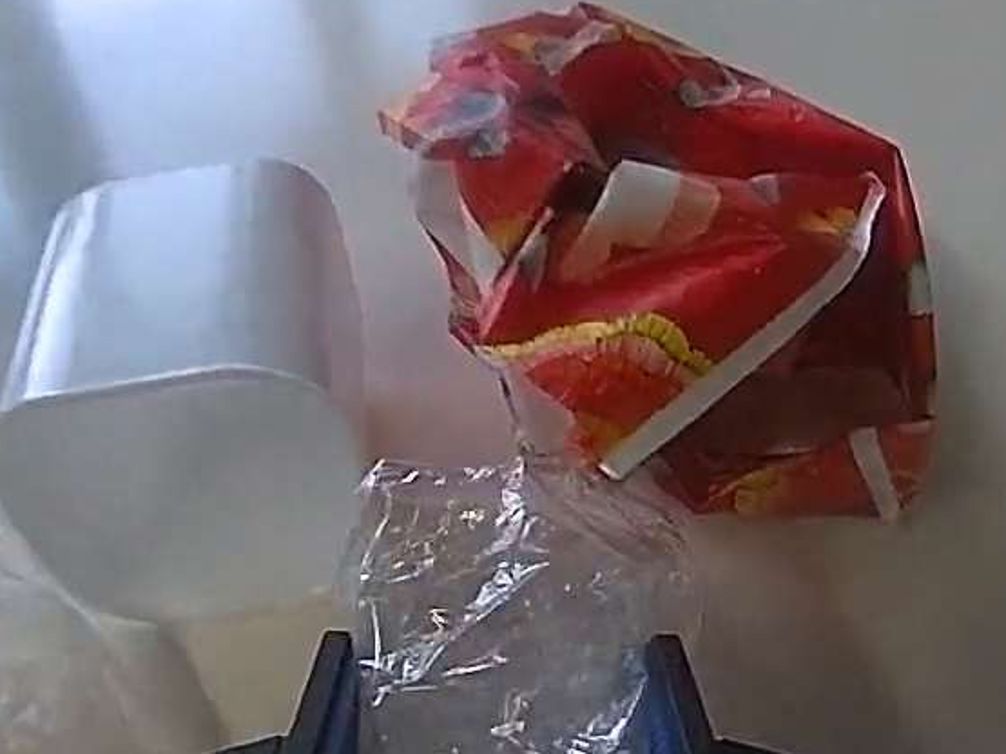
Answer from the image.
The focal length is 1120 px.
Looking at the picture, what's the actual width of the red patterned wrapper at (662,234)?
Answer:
approx. 9.0 cm
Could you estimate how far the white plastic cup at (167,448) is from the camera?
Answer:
approx. 16.1 cm
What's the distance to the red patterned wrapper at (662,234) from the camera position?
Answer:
approx. 14.5 cm
